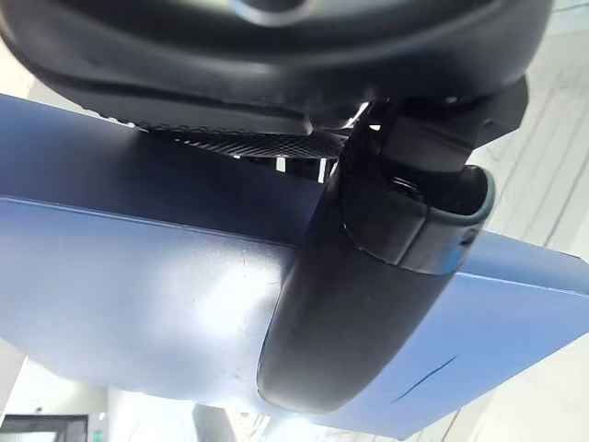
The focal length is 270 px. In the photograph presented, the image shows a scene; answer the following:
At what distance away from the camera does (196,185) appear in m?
0.084

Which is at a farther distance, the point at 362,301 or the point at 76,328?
the point at 76,328

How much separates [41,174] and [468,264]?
0.443 ft

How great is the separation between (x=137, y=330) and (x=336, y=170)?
0.119 m

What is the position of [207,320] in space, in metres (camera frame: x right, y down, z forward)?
(-0.042, 0.036, 0.117)

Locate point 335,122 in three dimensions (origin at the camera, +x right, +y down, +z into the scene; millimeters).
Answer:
(7, -27, 67)

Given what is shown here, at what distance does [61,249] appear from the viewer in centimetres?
8.4

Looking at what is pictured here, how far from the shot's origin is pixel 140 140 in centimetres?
8.5

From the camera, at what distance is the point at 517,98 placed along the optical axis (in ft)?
0.182

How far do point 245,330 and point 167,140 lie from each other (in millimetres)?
81

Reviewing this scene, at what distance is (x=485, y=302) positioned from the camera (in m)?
0.111

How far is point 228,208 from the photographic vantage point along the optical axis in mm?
83

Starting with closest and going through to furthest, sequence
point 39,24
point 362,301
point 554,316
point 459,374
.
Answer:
point 39,24 < point 362,301 < point 554,316 < point 459,374

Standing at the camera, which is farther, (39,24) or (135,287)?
(135,287)

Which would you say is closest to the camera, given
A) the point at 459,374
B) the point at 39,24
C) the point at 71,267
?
the point at 39,24

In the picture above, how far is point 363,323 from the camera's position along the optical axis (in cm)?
6.7

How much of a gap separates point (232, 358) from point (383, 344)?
0.341 ft

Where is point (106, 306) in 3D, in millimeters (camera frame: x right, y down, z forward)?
(-79, 28, 109)

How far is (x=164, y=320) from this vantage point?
11.9 centimetres

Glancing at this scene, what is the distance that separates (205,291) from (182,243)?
2.7 centimetres

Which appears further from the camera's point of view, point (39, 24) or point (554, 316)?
point (554, 316)

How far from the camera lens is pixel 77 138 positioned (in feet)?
0.260
